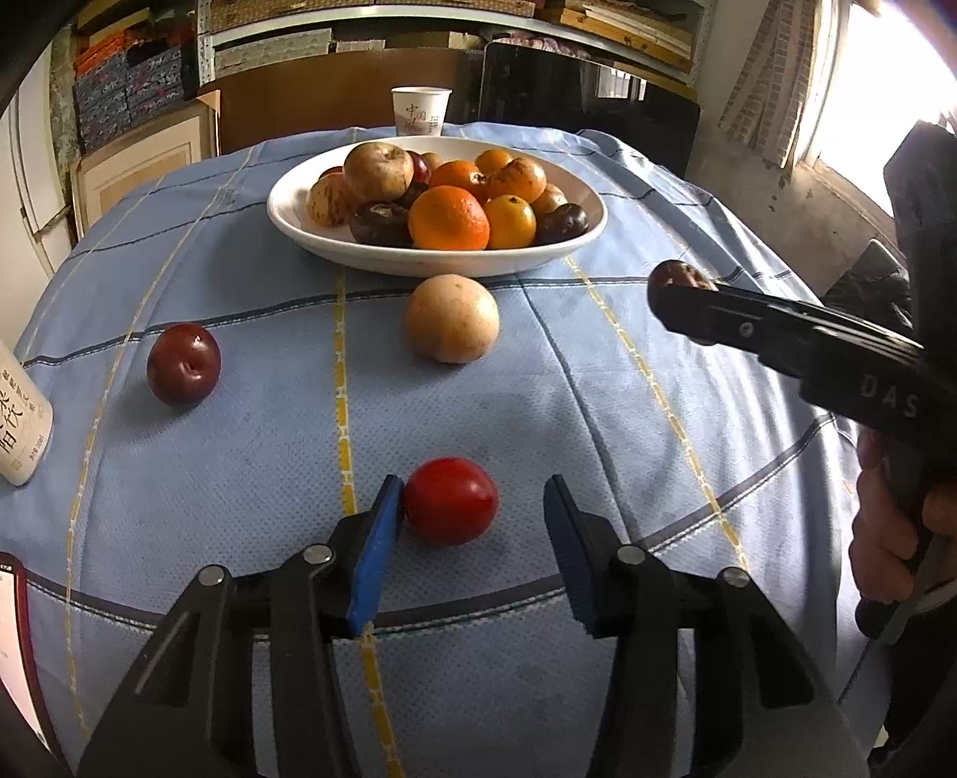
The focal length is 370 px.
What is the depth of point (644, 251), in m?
0.28
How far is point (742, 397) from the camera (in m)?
0.19
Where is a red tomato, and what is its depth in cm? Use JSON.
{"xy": [450, 495], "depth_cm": 11.1}
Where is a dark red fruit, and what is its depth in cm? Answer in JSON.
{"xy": [184, 363], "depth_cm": 12.6}
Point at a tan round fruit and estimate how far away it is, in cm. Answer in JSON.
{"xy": [450, 312], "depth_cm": 15.6}
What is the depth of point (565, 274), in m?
0.24
